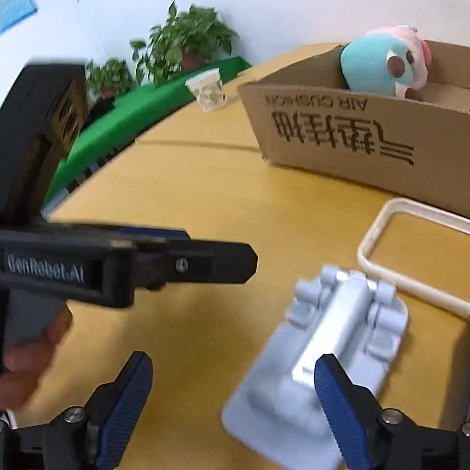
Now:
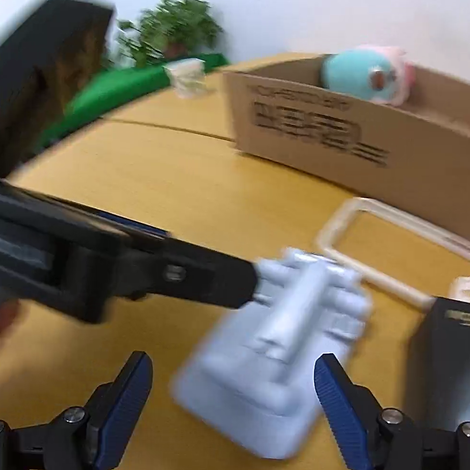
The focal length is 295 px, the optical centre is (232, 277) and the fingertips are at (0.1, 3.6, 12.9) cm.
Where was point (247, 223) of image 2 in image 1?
[283, 239]
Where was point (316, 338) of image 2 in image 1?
[354, 362]
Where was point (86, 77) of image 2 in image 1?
[83, 121]
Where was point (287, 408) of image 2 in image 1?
[325, 435]
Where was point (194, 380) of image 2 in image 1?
[242, 408]
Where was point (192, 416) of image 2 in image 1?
[241, 441]
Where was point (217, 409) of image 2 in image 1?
[263, 435]
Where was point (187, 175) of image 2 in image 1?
[220, 194]
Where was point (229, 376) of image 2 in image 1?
[273, 402]
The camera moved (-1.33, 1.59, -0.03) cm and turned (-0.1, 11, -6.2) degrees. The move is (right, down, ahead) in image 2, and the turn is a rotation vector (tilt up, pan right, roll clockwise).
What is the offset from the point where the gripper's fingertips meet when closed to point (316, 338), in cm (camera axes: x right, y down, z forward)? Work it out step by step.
In image 1: (354, 362)
Lens distortion: too large to triangulate
Depth ≈ 14.5 cm
Right of the camera ≈ 4.3 cm
Down from the camera ≈ 3.2 cm
Offset = (right, down, depth) - fingertips = (4.3, 3.2, 14.5) - (0.1, 3.6, 12.9) = (4.2, -0.4, 1.6) cm
Is that point where the fingertips would close? no
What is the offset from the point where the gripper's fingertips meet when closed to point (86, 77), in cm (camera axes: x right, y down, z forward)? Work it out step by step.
In image 1: (83, 121)
Lens distortion: too large to triangulate
Depth ≈ 11.4 cm
Right of the camera ≈ -7.7 cm
Down from the camera ≈ -10.5 cm
Offset = (right, down, depth) - fingertips = (-7.7, -10.5, 11.4) - (0.1, 3.6, 12.9) = (-7.8, -14.1, -1.5) cm
Is that point where the fingertips would close? no
